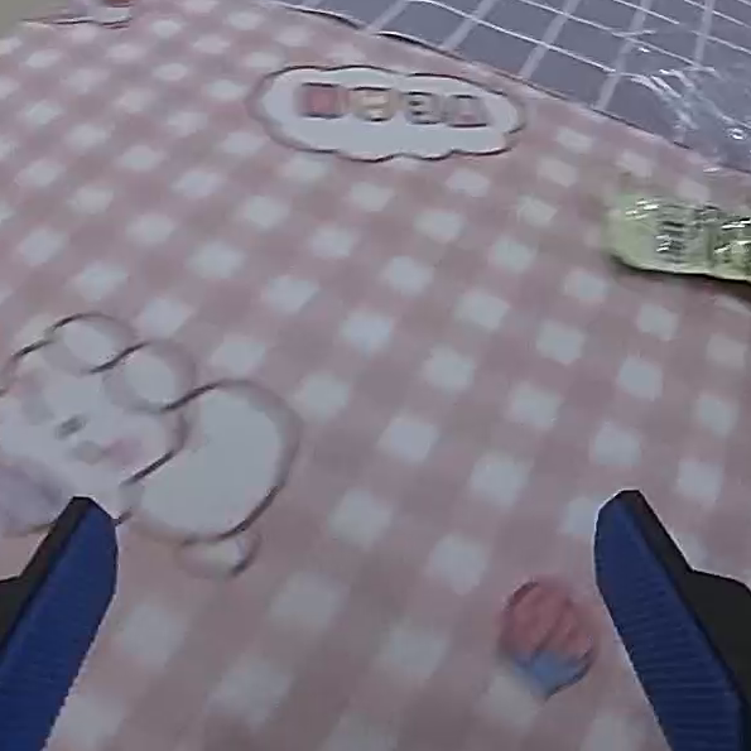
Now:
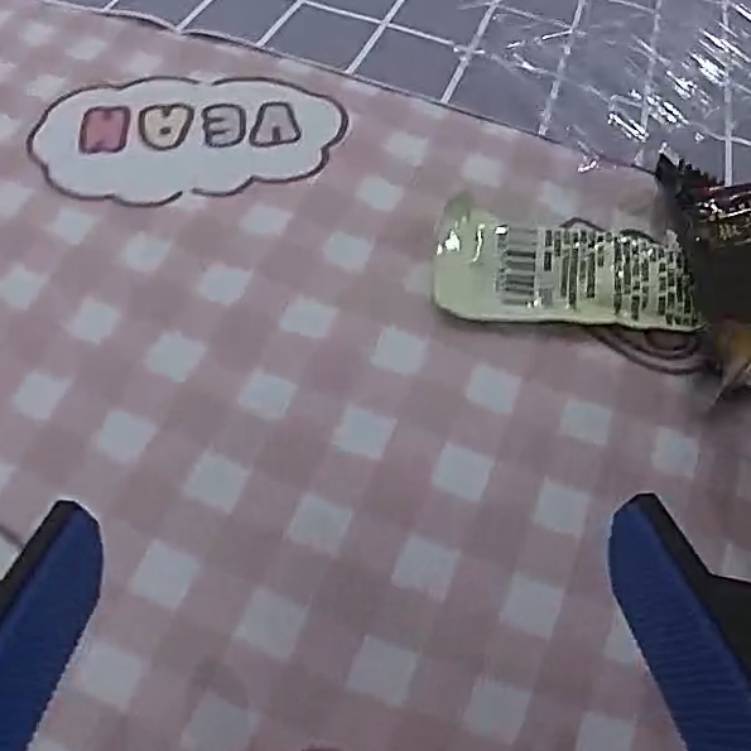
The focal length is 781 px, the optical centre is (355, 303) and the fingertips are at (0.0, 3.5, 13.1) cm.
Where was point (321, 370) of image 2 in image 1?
[526, 293]
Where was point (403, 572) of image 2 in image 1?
[599, 448]
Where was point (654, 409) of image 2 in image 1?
out of view
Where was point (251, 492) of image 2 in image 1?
[477, 378]
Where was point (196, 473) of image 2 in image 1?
[430, 362]
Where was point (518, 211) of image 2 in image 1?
[667, 194]
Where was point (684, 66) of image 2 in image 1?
out of view
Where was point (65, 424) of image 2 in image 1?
[312, 318]
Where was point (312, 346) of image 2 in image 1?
[517, 276]
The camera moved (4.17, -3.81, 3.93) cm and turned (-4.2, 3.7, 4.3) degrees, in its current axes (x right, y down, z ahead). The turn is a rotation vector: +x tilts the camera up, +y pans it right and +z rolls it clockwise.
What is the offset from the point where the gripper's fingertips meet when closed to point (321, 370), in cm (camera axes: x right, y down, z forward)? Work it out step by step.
Same point in image 1: (526, 293)
Lens distortion: small
Without the rotation = (526, 293) rotated by (4.2, -3.7, -4.3) degrees = (471, 225)
Shift in x = 471 - 321 = 150 px
Pixels from centre = 471 - 355 = 116 px
Depth = (focal length * move right - pixels from centre * move ahead) / shift = (781 * 4.17 - 116 * 3.93) / 150 = (3256.77 - 455.88) / 150 = 2800.89 / 150 = 18.7 cm
Right of the camera = (x - centre x) * depth / focal length = (321 - 355) * 18.7 / 781 = -0.8 cm
Down from the camera = (y - centre y) * depth / focal length = (370 - 303) * 18.7 / 781 = 1.6 cm
Offset = (right, down, depth) - fingertips = (-0.8, 1.6, 18.7) - (0.0, 3.5, 13.1) = (-0.8, -1.9, 5.6) cm
Would the fingertips close on that exact spot? no
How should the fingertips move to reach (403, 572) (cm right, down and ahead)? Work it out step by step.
Same point in image 1: (599, 448)
Lens distortion: small
Without the rotation = (599, 448) rotated by (4.2, -3.7, -4.3) degrees = (550, 371)
Shift in y = 371 - 572 = -201 px
Pixels from centre = 371 - 303 = 68 px
Depth = (focal length * move down - pixels from centre * move ahead) / shift = (781 * (-3.81) - 68 * 3.93) / (-201) = (-2975.61 - 267.24) / (-201) = -3242.85 / (-201) = 16.1 cm
Right of the camera ~ 1.0 cm
Down from the camera ~ 5.8 cm
Offset = (right, down, depth) - fingertips = (1.0, 5.8, 16.1) - (0.0, 3.5, 13.1) = (1.0, 2.3, 3.0) cm
Would the fingertips close on that exact spot? no
